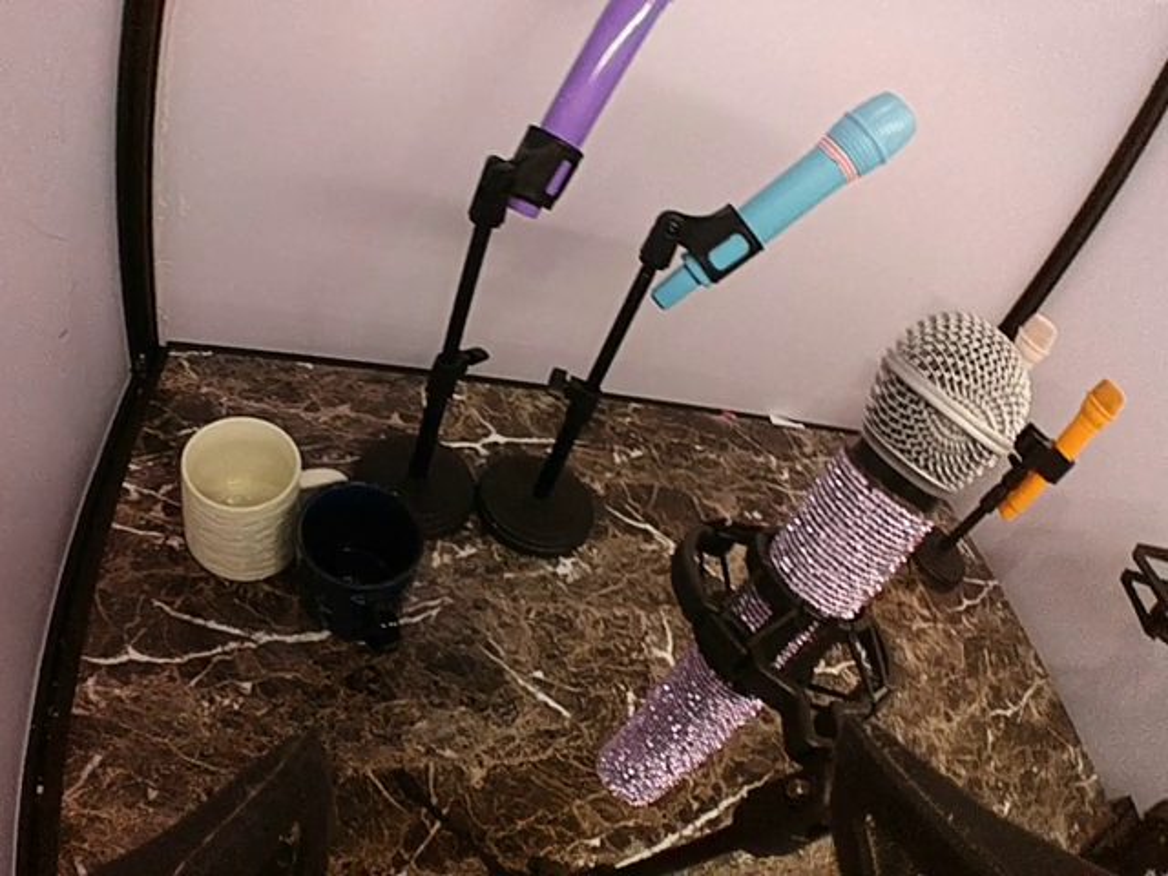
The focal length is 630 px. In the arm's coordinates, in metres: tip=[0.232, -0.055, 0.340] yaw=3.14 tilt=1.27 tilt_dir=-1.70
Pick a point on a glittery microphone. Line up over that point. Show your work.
Glittery microphone: pixel (951, 393)
Going straight down, the gripper lands: below the image
Offset right in the image ≈ 0.095 m
Offset up in the image ≈ 0.088 m
Image right, in the arm's axes = (cos(yaw), sin(yaw)) = (cos(3.14), sin(3.14)) = (-1.000, 0.002)
Image up, in the arm's axes = (-sin(yaw), cos(yaw)) = (-0.002, -1.000)
Move = offset right × image right + offset up × image up = 0.095 × (-1.000, 0.002) + 0.088 × (-0.002, -1.000) = (-0.095, -0.088) m
New position = tip + move = (0.232, -0.055) + (-0.095, -0.088) = (0.137, -0.143) m
Distance to move = √((-0.095)² + (-0.088)²) = 0.129 m
Lined up already (within 0.02 m)? 0.129 ≥ 0.02, so no
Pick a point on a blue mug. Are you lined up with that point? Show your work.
Blue mug: pixel (358, 537)
Going straight down, the gripper lands: below the image
Offset right in the image ≈ -0.062 m
Offset up in the image ≈ 0.258 m
Image right, in the arm's axes = (cos(yaw), sin(yaw)) = (cos(3.14), sin(3.14)) = (-1.000, 0.002)
Image up, in the arm's axes = (-sin(yaw), cos(yaw)) = (-0.002, -1.000)
Move = offset right × image right + offset up × image up = -0.062 × (-1.000, 0.002) + 0.258 × (-0.002, -1.000) = (0.061, -0.258) m
New position = tip + move = (0.232, -0.055) + (0.061, -0.258) = (0.293, -0.313) m
Distance to move = √(0.061² + (-0.258)²) = 0.265 m
Lined up (within 0.02 m)? 0.265 ≥ 0.02, so no
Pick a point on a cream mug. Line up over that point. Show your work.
Cream mug: pixel (245, 475)
Going straight down, the gripper lands: below the image
Offset right in the image ≈ -0.163 m
Offset up in the image ≈ 0.281 m
Image right, in the arm's axes = (cos(yaw), sin(yaw)) = (cos(3.14), sin(3.14)) = (-1.000, 0.002)
Image up, in the arm's axes = (-sin(yaw), cos(yaw)) = (-0.002, -1.000)
Move = offset right × image right + offset up × image up = -0.163 × (-1.000, 0.002) + 0.281 × (-0.002, -1.000) = (0.162, -0.281) m
New position = tip + move = (0.232, -0.055) + (0.162, -0.281) = (0.394, -0.336) m
Distance to move = √(0.162² + (-0.281)²) = 0.324 m
Lined up already (within 0.02 m)? 0.324 ≥ 0.02, so no
